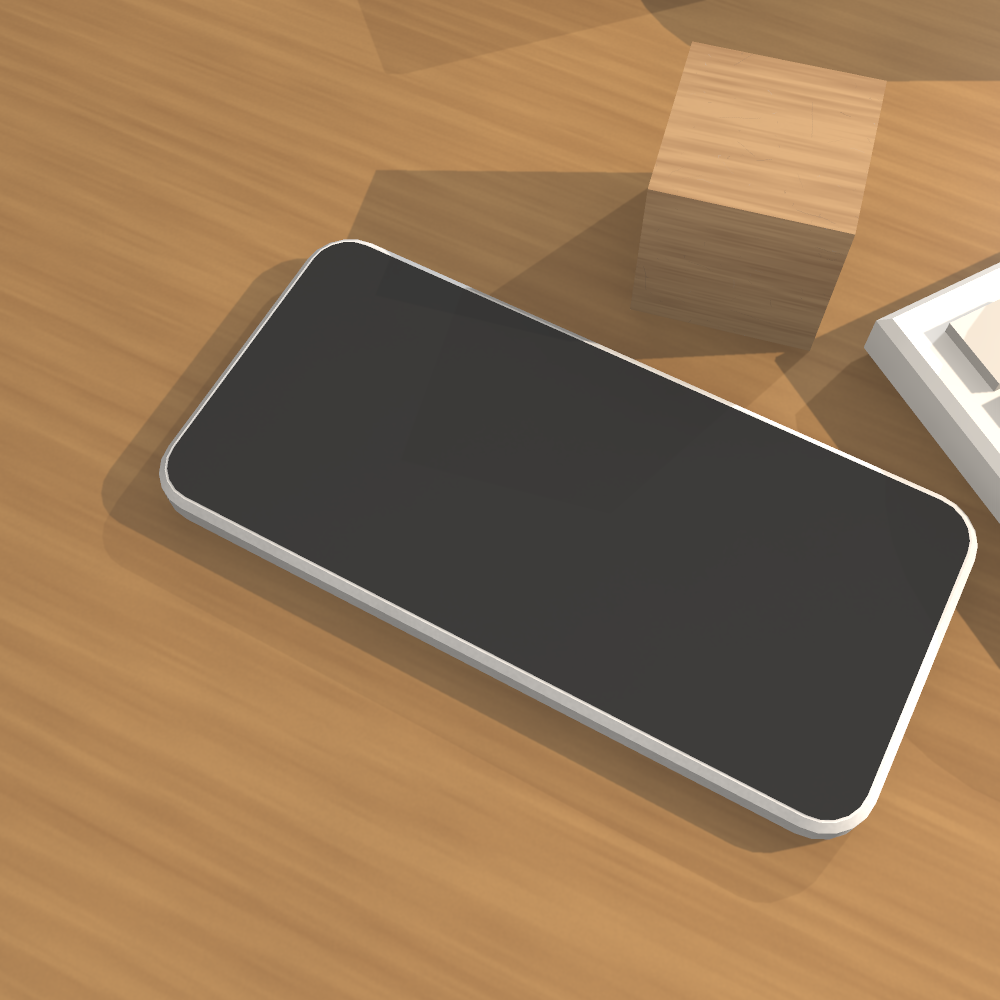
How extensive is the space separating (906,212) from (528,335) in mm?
94

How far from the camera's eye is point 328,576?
0.236 m

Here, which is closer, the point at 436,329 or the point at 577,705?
the point at 577,705

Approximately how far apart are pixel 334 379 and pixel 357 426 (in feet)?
0.040

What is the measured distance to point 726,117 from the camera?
244mm

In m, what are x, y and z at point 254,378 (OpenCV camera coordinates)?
(-0.050, -0.025, 0.255)

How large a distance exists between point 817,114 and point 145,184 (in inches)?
5.92

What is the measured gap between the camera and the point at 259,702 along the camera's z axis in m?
0.234

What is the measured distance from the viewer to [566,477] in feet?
0.802

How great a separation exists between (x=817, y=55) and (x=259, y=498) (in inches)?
6.90

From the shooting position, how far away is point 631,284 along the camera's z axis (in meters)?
0.275

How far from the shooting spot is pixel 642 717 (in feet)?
0.732

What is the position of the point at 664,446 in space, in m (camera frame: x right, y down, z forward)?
(0.033, -0.011, 0.247)

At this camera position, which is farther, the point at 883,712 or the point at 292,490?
the point at 292,490

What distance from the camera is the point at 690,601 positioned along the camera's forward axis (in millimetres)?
233

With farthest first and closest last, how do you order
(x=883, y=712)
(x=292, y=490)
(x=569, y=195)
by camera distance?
(x=569, y=195)
(x=292, y=490)
(x=883, y=712)

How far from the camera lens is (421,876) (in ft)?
0.720

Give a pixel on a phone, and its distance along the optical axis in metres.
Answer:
(583, 530), 0.240 metres
